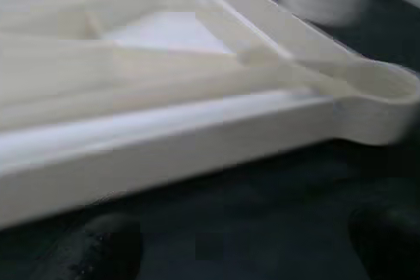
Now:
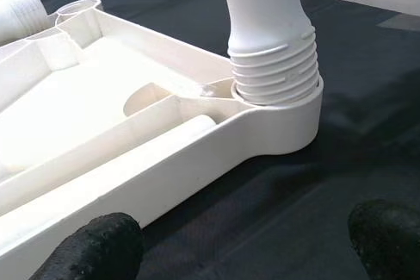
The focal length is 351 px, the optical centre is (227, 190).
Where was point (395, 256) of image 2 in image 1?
on the gripper
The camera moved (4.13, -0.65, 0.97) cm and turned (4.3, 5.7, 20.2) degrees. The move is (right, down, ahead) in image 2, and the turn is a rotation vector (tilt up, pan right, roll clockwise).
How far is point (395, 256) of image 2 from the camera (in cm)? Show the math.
Same point in image 1: it moves with the camera, so can't triangulate
Depth by eye ~ 7.8 cm
